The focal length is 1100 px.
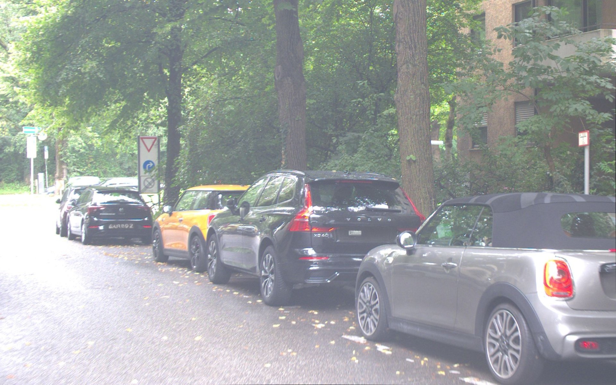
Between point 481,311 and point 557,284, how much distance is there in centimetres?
94

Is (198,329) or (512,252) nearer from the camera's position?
(512,252)

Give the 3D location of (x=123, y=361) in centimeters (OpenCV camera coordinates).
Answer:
(-152, 143, 917)

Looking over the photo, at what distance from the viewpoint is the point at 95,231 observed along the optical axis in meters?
27.3

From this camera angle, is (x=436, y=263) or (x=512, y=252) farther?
(x=436, y=263)

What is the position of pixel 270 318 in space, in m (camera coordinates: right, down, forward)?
(-0.40, 1.42, 12.16)

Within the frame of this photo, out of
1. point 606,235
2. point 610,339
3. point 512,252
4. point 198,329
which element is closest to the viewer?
point 610,339

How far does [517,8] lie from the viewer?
3117cm

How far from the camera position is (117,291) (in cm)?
1467

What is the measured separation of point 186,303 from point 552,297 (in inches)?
252

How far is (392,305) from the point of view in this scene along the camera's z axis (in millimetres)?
10109

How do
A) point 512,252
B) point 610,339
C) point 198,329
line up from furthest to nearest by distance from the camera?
1. point 198,329
2. point 512,252
3. point 610,339

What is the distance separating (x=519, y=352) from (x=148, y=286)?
26.8 ft

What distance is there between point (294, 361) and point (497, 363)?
1.76m

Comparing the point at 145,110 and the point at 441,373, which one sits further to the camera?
the point at 145,110

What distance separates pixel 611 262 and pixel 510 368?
3.49ft

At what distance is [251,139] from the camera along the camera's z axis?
94.1 ft

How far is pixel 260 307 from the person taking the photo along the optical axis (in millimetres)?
12822

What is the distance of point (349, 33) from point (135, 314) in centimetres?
1676

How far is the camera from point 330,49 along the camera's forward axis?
2791 centimetres

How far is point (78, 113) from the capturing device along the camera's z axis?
34.6 meters

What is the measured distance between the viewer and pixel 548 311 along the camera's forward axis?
25.6 feet

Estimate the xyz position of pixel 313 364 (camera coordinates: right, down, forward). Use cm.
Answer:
(7, 145, 914)
